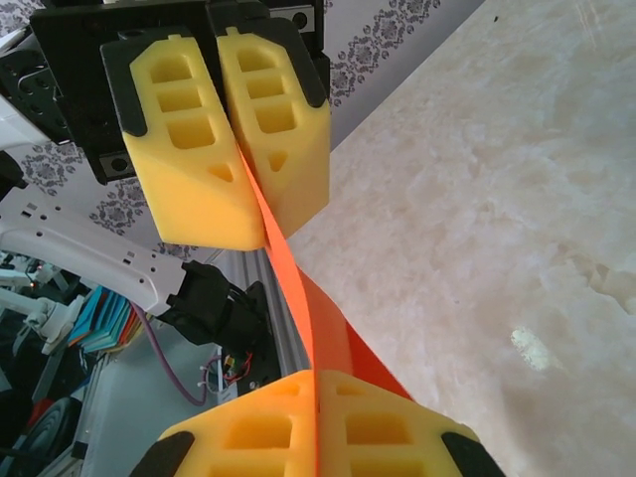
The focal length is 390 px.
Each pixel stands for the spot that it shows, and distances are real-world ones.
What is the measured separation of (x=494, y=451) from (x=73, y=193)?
2.469ft

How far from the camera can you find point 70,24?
0.366ft

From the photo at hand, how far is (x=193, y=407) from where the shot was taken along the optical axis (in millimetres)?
563

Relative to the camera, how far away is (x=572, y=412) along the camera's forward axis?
26.4 cm

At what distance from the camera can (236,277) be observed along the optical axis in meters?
0.694

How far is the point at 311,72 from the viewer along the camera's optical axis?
10.9 centimetres

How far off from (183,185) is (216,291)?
42.1 cm

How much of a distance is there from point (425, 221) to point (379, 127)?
0.847ft

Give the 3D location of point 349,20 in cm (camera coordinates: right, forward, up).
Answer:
(5.2, 65.2, 37.4)

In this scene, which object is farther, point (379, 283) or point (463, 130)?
point (463, 130)

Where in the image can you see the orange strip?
(320, 318)

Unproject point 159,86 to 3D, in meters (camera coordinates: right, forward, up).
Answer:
(-0.040, 0.098, 0.039)

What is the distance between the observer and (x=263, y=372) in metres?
0.490

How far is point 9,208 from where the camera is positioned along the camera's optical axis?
1.235 ft

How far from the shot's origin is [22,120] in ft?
0.836

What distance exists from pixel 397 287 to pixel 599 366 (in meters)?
0.199

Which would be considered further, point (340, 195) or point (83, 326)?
point (83, 326)

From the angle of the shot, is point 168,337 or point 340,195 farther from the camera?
point 168,337
